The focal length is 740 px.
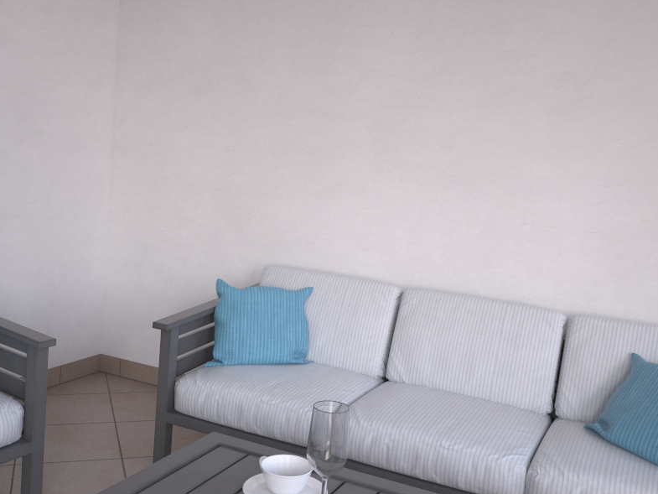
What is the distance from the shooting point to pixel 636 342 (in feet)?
8.84

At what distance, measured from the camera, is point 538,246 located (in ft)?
9.95

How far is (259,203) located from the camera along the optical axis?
141 inches

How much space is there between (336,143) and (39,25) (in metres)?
1.47

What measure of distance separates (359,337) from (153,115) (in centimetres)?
163

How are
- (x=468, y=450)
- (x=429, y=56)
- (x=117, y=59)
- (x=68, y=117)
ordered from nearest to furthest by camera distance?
(x=468, y=450) → (x=429, y=56) → (x=68, y=117) → (x=117, y=59)

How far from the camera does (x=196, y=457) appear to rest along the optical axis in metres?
1.96

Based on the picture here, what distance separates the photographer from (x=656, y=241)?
9.33ft

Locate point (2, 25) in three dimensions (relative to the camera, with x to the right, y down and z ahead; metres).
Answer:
(-1.42, -0.96, 3.21)

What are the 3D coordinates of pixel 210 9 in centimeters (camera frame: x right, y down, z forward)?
(-58, -116, 361)

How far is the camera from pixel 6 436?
2418 mm

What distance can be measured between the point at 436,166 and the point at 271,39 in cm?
101

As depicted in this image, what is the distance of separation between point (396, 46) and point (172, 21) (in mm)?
1214

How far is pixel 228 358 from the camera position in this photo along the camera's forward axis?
2987mm

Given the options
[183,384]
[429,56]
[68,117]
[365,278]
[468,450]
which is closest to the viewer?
[468,450]

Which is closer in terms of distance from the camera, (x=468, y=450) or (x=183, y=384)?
(x=468, y=450)

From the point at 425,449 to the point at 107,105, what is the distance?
8.12 ft

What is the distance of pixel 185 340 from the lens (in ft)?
9.82

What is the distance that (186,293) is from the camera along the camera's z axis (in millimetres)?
3797

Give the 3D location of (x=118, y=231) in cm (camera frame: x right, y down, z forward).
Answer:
(-112, -9, 395)

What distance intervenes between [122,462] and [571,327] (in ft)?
6.00

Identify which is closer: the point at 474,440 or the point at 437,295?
the point at 474,440
